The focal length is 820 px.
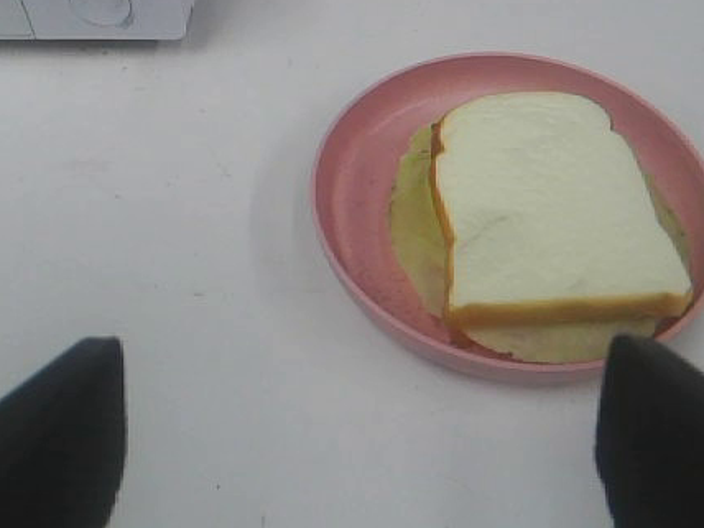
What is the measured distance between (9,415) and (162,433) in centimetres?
29.7

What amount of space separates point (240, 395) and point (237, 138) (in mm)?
162

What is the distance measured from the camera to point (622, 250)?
0.372 m

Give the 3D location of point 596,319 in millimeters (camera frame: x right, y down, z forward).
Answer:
(108, 24, 367)

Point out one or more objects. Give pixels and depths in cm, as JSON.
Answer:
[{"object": "sandwich", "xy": [551, 221], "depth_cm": 38.2}, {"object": "round pink plate", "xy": [351, 171], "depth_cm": 45.1}]

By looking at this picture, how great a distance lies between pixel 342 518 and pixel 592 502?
0.107m

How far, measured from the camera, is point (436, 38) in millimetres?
531

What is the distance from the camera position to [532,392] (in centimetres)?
39.1

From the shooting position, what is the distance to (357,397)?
38.9 cm

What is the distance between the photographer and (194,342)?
0.406 m

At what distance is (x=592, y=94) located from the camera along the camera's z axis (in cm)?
46.4

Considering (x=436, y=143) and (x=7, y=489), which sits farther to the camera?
(x=436, y=143)

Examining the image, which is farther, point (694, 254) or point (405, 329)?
point (694, 254)

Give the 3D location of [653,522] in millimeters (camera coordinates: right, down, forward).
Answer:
(38, 32, 107)

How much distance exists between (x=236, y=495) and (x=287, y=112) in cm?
22.8

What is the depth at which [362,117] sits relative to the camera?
45.6 centimetres

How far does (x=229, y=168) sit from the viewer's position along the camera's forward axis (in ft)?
1.532

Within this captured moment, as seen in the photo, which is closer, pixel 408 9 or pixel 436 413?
pixel 436 413
